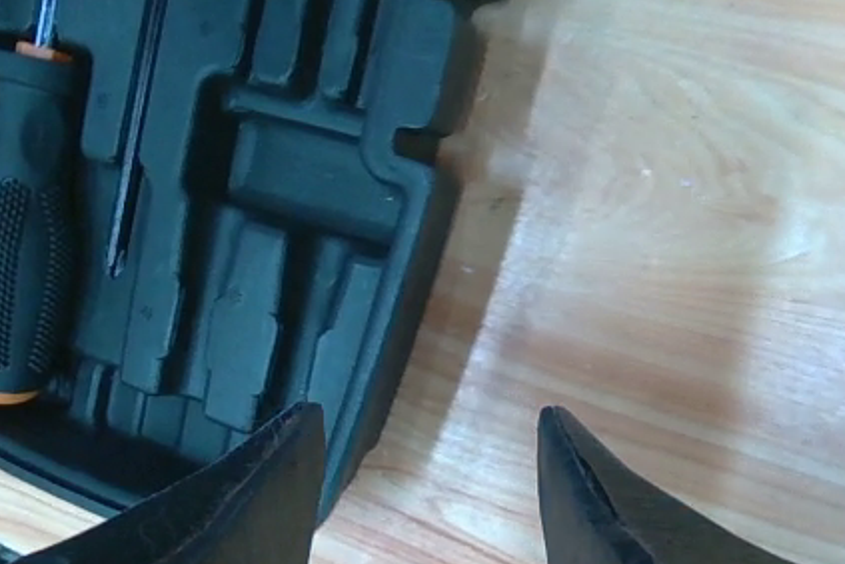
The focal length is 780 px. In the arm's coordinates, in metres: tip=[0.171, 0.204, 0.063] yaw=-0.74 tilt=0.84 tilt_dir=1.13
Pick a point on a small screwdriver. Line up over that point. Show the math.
Small screwdriver: at (12, 269)
Going straight down, the gripper lands at: (502, 386)
Gap right in the picture ≈ -0.124 m
Gap up in the picture ≈ 0.030 m
Picture right, in the arm's axes = (cos(yaw), sin(yaw)) = (cos(-0.74), sin(-0.74)) = (0.738, -0.674)
Picture up, in the arm's axes = (-sin(yaw), cos(yaw)) = (0.674, 0.738)
Move = gap right × picture right + gap up × picture up = -0.124 × (0.738, -0.674) + 0.030 × (0.674, 0.738) = (-0.071, 0.106) m
Goal = tip + move = (0.171, 0.204) + (-0.071, 0.106) = (0.100, 0.310) m
Length of the move = √((-0.071)² + 0.106²) = 0.128 m
Lined up before the move (within 0.02 m)? 0.128 ≥ 0.02, so no
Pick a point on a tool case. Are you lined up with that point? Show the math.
Tool case: at (318, 61)
Going straight down, the gripper lands at: (502, 386)
Gap right in the picture ≈ -0.038 m
Gap up in the picture ≈ 0.079 m
Picture right, in the arm's axes = (cos(yaw), sin(yaw)) = (cos(-0.74), sin(-0.74)) = (0.738, -0.674)
Picture up, in the arm's axes = (-sin(yaw), cos(yaw)) = (0.674, 0.738)
Move = gap right × picture right + gap up × picture up = -0.038 × (0.738, -0.674) + 0.079 × (0.674, 0.738) = (0.025, 0.084) m
Goal = tip + move = (0.171, 0.204) + (0.025, 0.084) = (0.196, 0.288) m
Length of the move = √(0.025² + 0.084²) = 0.088 m
Lined up (within 0.02 m)? 0.088 ≥ 0.02, so no
